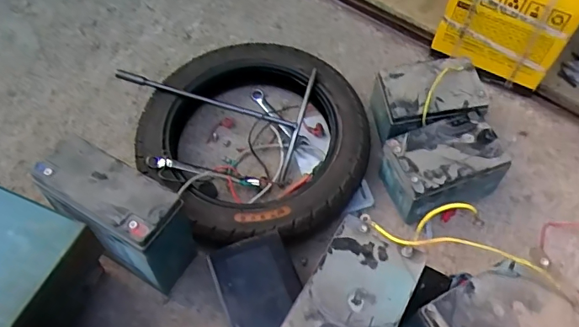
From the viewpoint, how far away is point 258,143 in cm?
80.8

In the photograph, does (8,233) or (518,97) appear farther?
(518,97)

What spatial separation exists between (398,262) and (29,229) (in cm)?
48.4

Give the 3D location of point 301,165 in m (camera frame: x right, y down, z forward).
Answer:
(0.020, 0.003, 0.782)

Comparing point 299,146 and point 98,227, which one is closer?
point 98,227

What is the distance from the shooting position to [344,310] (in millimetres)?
467

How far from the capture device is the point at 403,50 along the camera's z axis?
2.967 ft

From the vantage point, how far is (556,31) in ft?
2.393

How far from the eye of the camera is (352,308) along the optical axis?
0.468 metres

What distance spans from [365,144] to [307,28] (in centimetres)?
32.8

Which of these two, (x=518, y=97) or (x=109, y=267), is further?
(x=518, y=97)

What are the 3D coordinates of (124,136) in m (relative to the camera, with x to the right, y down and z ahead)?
(-0.285, -0.046, 0.828)

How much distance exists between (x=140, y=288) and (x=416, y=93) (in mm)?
499

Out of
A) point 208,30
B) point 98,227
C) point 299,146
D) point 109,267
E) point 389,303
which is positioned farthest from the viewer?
point 208,30

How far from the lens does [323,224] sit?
689 mm

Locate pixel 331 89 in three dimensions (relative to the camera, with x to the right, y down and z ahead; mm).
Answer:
(67, -119, 774)

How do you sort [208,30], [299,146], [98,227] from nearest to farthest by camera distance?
[98,227] < [299,146] < [208,30]

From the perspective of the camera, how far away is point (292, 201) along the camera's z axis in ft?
2.246

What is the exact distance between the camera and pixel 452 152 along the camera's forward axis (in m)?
0.674

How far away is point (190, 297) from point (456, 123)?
453 mm

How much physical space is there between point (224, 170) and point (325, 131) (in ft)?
0.597

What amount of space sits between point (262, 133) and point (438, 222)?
1.042ft

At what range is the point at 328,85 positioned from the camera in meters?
0.780
